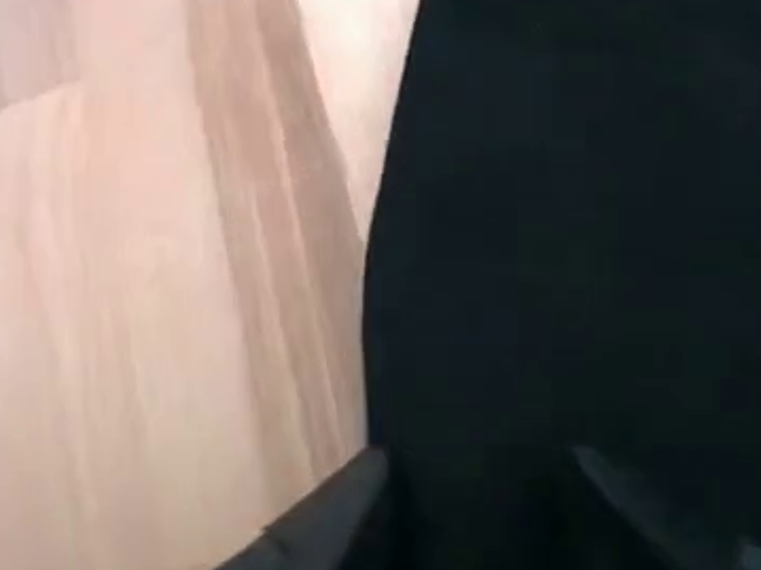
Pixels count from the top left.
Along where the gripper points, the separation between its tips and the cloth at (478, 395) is 0.5 cm.
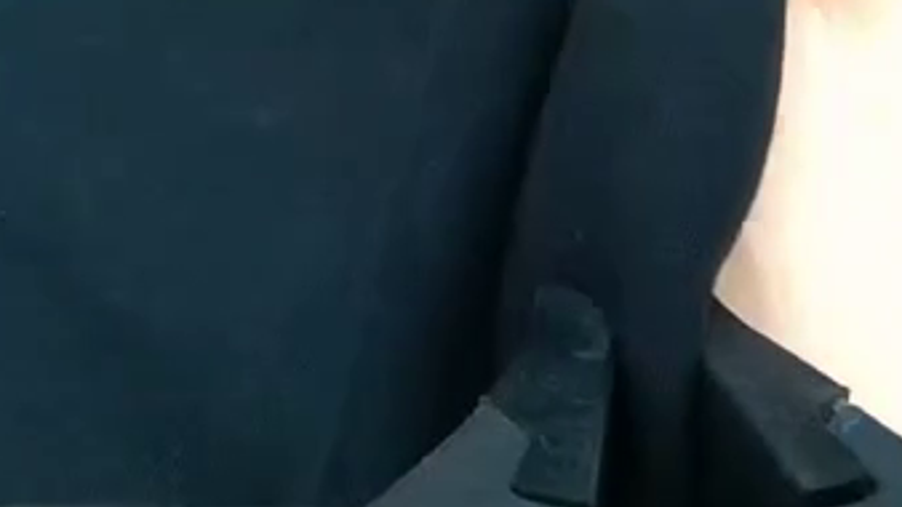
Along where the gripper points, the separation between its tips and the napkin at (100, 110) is 1.3 cm.
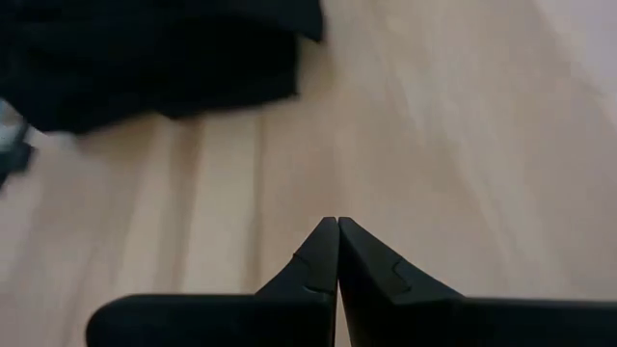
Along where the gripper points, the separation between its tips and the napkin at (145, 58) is 13.7 cm.
